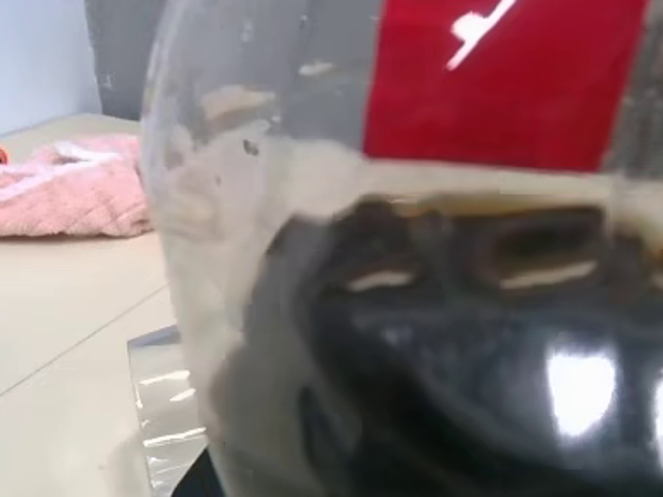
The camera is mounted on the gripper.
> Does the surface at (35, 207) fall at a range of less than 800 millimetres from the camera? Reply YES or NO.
YES.
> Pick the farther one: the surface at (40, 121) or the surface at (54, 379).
The surface at (40, 121) sits farther back.
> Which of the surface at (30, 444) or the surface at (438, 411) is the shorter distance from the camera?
I'd say the surface at (438, 411).
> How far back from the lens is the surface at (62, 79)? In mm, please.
861 millimetres from the camera.
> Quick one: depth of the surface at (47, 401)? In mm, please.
Its depth is about 315 millimetres.
